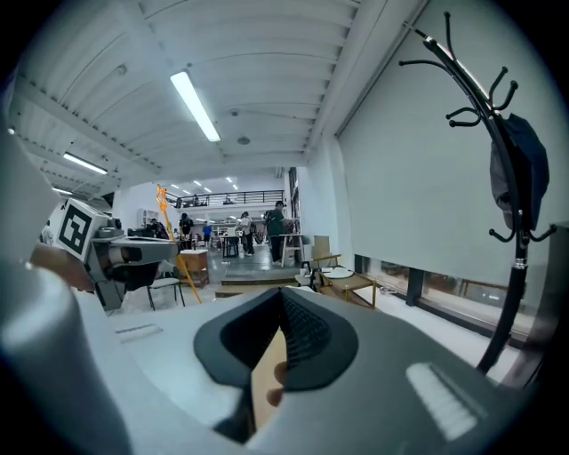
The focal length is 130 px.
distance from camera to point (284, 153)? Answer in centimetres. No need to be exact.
The depth is 494cm.

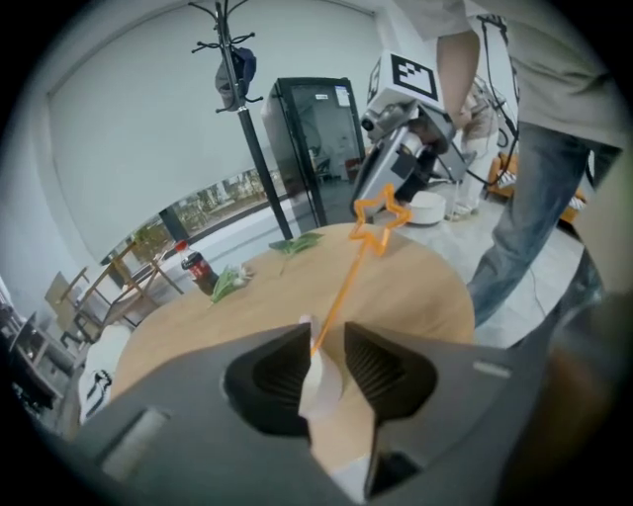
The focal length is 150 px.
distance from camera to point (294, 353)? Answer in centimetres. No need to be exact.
The depth is 9cm.

